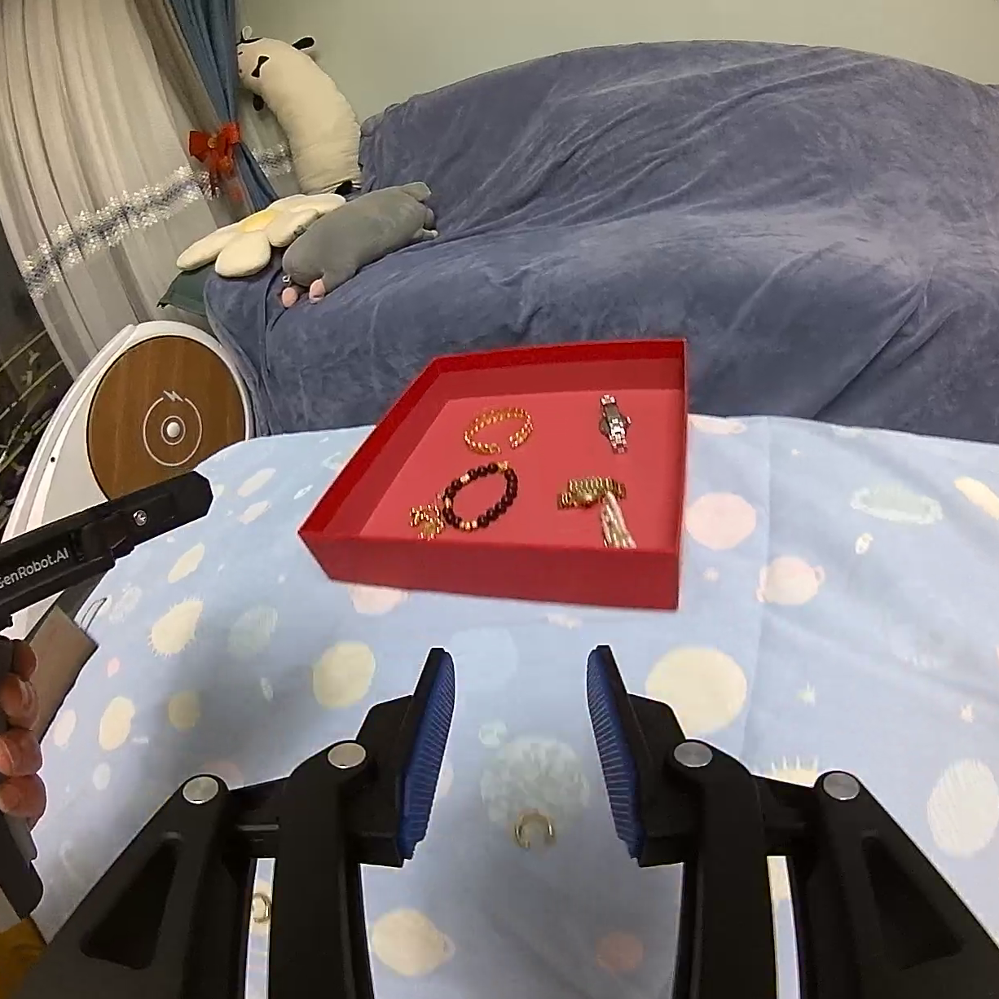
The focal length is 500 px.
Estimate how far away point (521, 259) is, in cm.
85.4
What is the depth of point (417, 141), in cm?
116.7
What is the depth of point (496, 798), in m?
0.211
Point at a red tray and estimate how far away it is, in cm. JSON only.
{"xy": [518, 563], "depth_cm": 26.5}
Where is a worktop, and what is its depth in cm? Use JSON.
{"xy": [885, 653], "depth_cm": 20.2}
